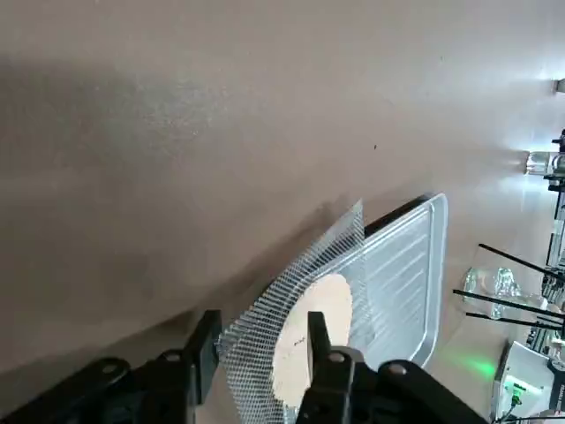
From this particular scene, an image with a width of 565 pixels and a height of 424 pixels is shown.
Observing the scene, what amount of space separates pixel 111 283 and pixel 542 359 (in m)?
1.14

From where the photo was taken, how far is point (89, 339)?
12.6 centimetres

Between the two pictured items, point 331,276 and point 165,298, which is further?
point 331,276

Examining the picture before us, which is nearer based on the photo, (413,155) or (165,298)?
(165,298)

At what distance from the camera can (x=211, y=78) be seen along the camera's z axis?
14.6 centimetres

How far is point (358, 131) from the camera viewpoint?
0.772 ft

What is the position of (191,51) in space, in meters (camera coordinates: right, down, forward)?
(-0.037, -0.066, 0.137)

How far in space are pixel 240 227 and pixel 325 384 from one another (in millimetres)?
96

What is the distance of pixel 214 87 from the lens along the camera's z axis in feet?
0.48

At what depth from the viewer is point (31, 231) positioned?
0.353 ft

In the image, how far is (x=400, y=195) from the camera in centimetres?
30.1

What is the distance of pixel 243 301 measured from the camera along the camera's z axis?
0.594ft

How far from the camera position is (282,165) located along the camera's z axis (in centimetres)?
18.6

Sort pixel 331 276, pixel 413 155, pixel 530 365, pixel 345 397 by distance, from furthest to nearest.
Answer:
pixel 530 365 > pixel 413 155 > pixel 331 276 > pixel 345 397

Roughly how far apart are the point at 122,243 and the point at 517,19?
609 mm

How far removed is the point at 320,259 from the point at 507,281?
43.8 cm

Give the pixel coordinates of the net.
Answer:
(265, 329)

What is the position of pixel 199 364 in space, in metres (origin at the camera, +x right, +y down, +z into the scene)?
(-0.028, 0.049, 0.114)
